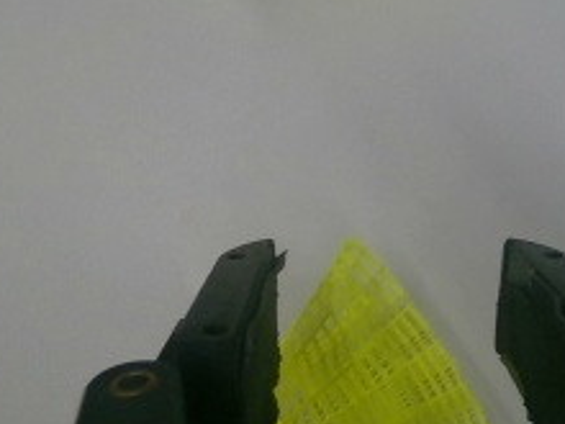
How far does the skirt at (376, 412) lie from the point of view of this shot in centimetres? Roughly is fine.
13 centimeters
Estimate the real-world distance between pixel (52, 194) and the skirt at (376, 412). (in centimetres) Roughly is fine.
12 centimeters
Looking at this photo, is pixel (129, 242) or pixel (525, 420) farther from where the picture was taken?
pixel (129, 242)
